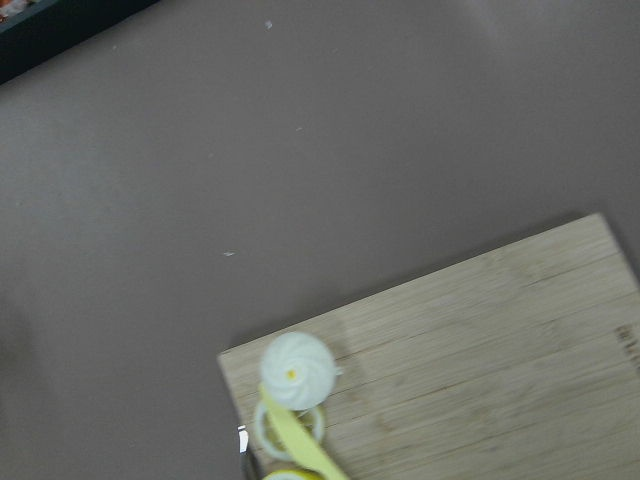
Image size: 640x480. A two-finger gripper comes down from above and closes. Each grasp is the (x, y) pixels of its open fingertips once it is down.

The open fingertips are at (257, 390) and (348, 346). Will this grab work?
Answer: Yes

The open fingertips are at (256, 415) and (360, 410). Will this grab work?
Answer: No

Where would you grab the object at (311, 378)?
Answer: [[274, 325], [331, 411]]

